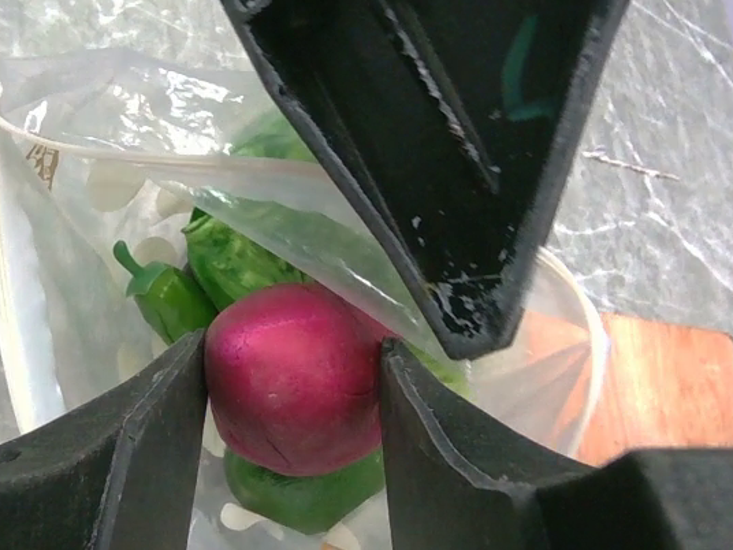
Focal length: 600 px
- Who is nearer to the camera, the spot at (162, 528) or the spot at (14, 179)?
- The spot at (162, 528), I think.
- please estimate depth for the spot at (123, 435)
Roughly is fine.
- The depth is 3 inches.
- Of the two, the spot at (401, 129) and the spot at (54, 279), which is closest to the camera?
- The spot at (401, 129), I think.
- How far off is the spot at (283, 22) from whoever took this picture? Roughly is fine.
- 4 inches.
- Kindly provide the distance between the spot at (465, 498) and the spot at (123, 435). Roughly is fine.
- Roughly 2 inches.
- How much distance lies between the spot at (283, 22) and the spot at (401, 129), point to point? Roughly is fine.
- Best guess: 1 inch.
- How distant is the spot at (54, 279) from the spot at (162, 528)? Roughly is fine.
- Estimated: 3 inches.
